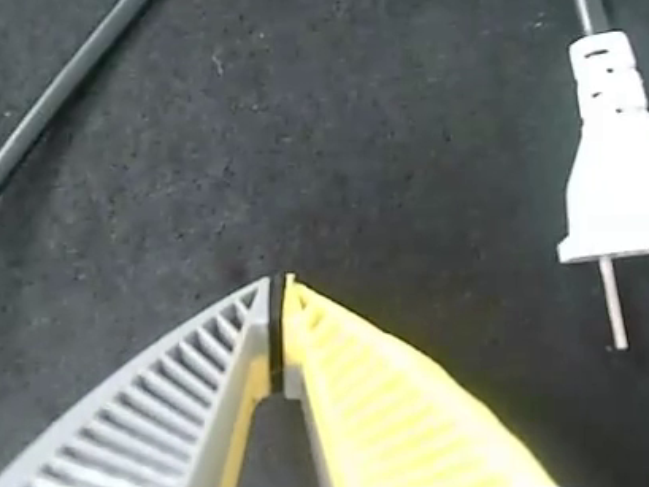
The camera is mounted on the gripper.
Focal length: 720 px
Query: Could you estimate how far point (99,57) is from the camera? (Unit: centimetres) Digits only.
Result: 14.1
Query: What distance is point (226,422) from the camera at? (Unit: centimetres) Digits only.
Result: 10.0
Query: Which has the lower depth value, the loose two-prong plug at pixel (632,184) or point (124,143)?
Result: loose two-prong plug at pixel (632,184)
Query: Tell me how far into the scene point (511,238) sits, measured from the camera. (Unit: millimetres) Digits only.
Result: 131
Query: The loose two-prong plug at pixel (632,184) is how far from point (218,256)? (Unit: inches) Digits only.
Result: 2.9
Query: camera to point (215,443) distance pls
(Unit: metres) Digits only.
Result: 0.095
